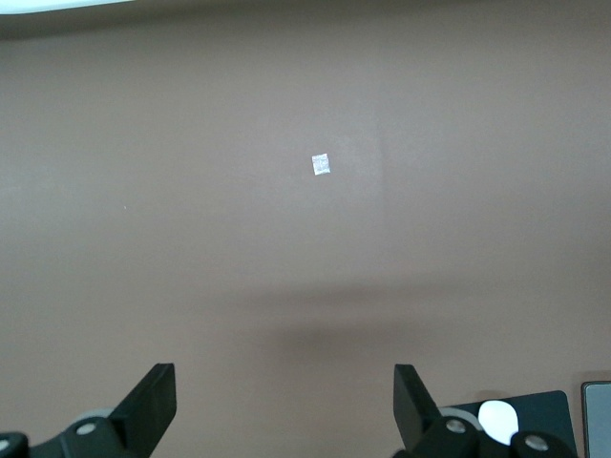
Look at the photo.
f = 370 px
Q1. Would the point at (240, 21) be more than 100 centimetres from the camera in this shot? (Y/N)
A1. N

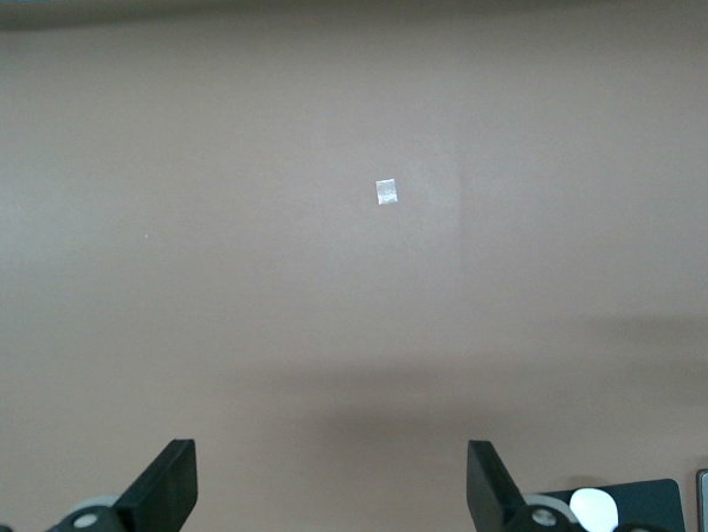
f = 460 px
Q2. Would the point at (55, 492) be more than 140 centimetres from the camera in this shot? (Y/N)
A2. N

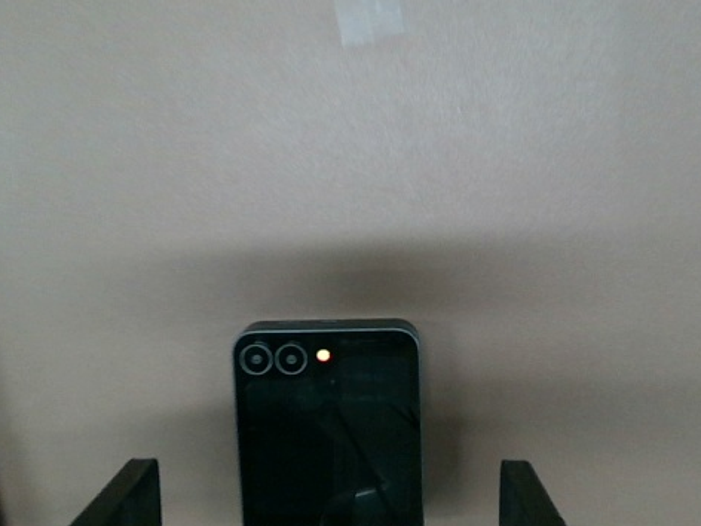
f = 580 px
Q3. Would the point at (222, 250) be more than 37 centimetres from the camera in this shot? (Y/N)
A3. N

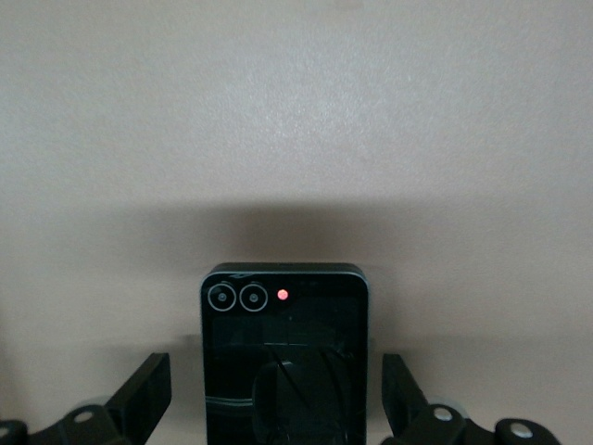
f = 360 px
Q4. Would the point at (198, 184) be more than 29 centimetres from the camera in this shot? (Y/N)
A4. N

